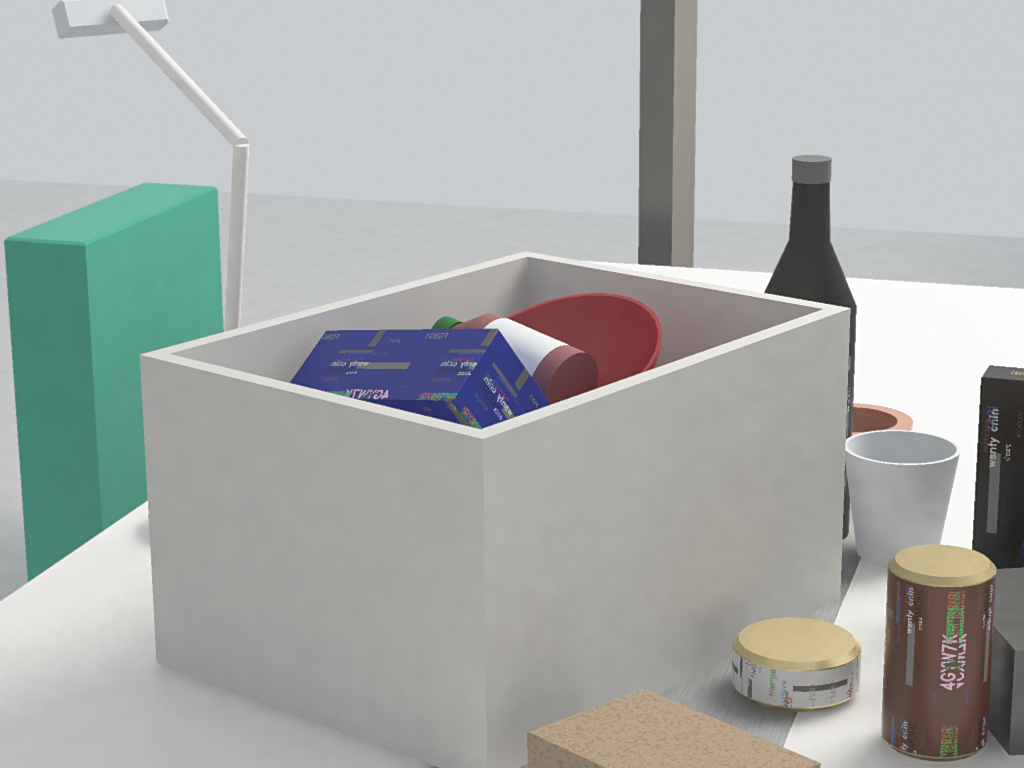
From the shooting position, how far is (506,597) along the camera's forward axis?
1356 mm

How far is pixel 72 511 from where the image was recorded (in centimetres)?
322.4

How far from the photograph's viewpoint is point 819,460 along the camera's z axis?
1.610m

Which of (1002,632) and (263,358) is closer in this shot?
(1002,632)

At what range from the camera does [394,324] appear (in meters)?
1.668

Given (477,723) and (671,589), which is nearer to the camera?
(477,723)

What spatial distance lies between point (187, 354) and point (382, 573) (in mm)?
228

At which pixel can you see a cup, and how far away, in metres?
(899, 489), 1.702 metres

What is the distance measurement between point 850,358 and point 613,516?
1.285 ft

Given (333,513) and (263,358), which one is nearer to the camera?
(333,513)

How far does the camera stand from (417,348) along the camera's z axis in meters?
1.508

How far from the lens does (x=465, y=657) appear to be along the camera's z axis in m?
1.362

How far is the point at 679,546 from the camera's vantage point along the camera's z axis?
4.891ft

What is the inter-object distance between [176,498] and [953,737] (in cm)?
52.7

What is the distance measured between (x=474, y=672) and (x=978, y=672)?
31.1cm

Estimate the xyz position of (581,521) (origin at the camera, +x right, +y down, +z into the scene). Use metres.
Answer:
(0.043, 0.085, 1.402)

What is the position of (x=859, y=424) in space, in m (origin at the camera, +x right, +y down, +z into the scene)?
(0.304, 0.035, 1.977)

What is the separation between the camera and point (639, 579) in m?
1.462
